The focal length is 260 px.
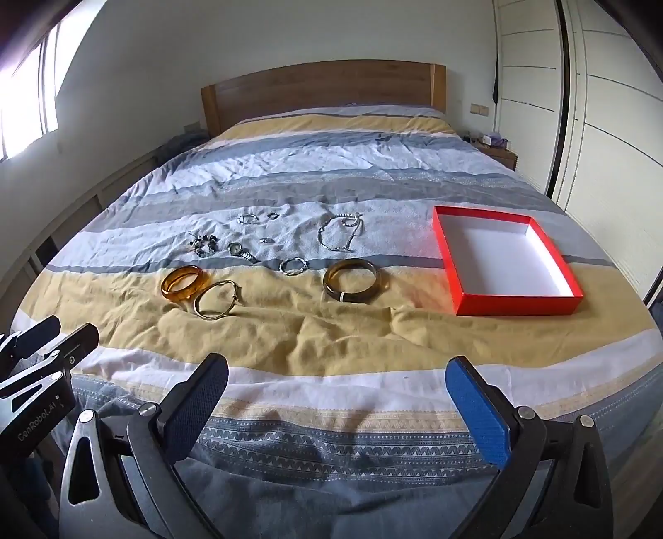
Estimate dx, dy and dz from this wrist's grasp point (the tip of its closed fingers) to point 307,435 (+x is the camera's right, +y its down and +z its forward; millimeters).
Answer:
(-26, 89, 52)

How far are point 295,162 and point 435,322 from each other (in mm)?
731

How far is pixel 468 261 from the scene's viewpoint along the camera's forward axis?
1.141 feet

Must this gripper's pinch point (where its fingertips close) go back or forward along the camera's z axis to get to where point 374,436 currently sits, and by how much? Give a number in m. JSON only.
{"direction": "forward", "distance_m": 0.050}

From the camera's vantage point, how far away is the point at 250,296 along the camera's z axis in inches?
12.44

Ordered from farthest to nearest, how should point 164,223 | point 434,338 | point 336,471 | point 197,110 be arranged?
point 197,110
point 164,223
point 434,338
point 336,471

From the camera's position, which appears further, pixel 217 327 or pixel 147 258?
pixel 147 258

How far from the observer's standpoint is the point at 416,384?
0.711ft

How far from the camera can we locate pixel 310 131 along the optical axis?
123.0cm

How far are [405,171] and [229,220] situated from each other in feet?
1.56

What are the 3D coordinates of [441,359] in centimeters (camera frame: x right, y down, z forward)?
(10.5, 7.7, 23.4)

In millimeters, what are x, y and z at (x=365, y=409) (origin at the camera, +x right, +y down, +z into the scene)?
(24, 108, 198)

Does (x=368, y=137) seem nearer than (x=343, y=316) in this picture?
No

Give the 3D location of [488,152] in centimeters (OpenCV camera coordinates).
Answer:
(104.7, -90.1, 138.3)

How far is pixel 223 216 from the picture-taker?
0.50m

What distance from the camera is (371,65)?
4.269 feet

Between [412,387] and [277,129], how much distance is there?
1.51 metres

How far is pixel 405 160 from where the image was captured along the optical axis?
0.74 meters

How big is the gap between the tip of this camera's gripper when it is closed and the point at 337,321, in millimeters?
156

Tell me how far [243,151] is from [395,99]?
1183 millimetres

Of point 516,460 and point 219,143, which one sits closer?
point 516,460

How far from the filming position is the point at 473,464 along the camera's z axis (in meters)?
0.15

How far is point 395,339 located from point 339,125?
4.543ft

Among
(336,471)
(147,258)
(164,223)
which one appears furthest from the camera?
(164,223)

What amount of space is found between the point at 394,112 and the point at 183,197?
132.3 centimetres

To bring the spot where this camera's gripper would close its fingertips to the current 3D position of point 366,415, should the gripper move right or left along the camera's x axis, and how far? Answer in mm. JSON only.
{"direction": "right", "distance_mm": 23}

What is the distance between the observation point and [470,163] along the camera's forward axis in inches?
29.32
